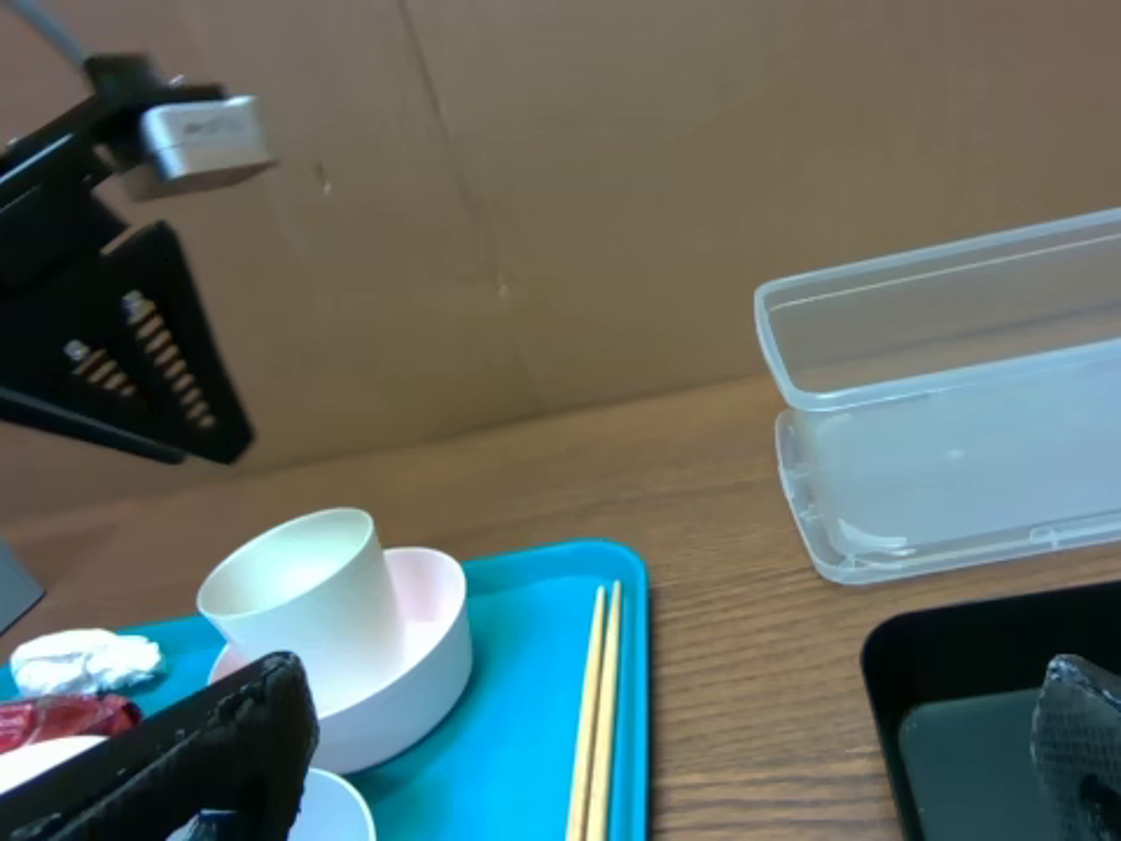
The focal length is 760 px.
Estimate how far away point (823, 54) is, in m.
0.528
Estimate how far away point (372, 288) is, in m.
0.604
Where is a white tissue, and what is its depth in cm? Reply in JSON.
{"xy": [87, 662], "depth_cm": 41.9}
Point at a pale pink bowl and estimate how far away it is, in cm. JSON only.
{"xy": [379, 725], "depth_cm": 31.6}
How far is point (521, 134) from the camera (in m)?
0.551
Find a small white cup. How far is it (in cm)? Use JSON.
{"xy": [290, 610], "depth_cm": 30.7}
